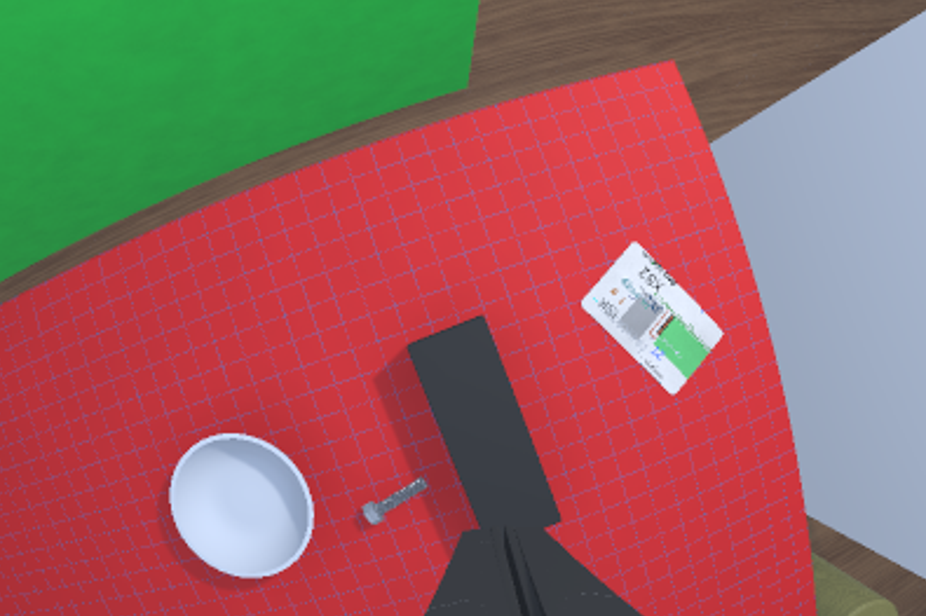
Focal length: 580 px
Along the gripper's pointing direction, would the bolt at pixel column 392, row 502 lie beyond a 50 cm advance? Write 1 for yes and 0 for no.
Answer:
0
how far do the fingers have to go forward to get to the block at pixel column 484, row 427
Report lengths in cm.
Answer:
That'd be 21.4 cm.
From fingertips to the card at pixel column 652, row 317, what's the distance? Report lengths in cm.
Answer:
My estimate: 27.7 cm.
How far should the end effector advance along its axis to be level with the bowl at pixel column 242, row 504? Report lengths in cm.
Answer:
Approximately 23.8 cm.
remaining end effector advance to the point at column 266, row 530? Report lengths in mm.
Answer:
Approximately 237 mm.
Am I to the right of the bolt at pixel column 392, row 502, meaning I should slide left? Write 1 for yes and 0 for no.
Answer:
1
